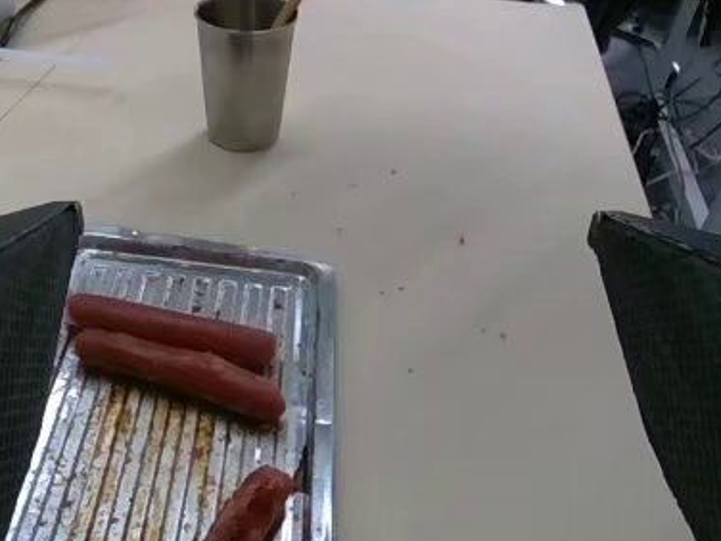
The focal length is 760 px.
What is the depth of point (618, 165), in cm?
47.6
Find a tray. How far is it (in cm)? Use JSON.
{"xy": [135, 467], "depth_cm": 27.6}
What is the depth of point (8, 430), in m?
0.075
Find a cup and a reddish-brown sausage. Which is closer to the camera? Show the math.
Cup: at (244, 54), depth: about 42.6 cm
Reddish-brown sausage: at (198, 375), depth: about 29.7 cm
Depths: 29.7 < 42.6
Closer to the camera: reddish-brown sausage
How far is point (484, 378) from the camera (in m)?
0.320
